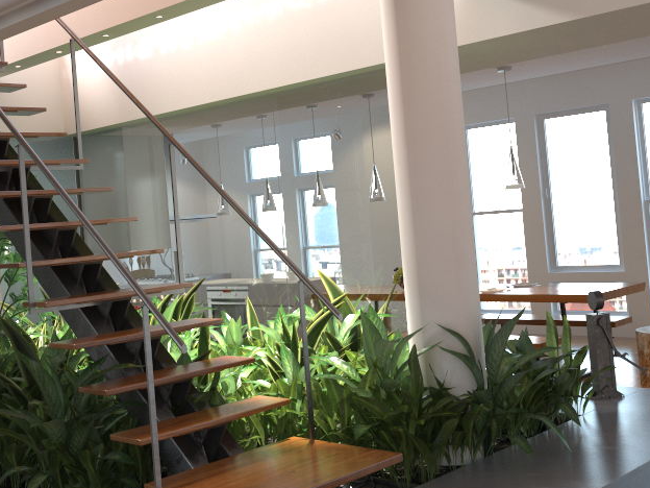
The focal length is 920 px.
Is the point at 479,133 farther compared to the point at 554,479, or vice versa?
the point at 479,133

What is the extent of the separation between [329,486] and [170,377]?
85cm

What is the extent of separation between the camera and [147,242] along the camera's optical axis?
700 cm

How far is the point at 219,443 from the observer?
375 centimetres

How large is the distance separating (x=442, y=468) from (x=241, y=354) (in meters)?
1.45

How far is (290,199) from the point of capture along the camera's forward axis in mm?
5911

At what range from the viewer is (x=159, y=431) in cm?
351

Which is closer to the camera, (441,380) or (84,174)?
(441,380)

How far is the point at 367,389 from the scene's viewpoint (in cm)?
394

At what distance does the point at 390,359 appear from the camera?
4054 millimetres

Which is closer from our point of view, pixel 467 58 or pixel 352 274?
pixel 467 58

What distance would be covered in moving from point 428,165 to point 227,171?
2.58m

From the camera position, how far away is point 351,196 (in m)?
5.55

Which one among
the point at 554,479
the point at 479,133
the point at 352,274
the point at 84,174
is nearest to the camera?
the point at 554,479

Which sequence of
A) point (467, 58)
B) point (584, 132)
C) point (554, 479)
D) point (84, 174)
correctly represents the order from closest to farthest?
point (554, 479) → point (467, 58) → point (84, 174) → point (584, 132)

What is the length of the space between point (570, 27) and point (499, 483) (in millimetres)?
2231

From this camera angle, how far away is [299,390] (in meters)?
4.41

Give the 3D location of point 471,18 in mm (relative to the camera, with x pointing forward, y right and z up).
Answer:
(4704, 751, 1157)

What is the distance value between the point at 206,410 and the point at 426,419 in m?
0.90

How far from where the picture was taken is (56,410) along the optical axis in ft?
12.3

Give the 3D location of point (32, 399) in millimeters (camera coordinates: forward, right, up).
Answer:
(4123, -1302, -692)

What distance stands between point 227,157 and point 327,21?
1352mm

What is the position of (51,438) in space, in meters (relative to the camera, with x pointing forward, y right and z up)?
(3.65, -1.08, -0.76)
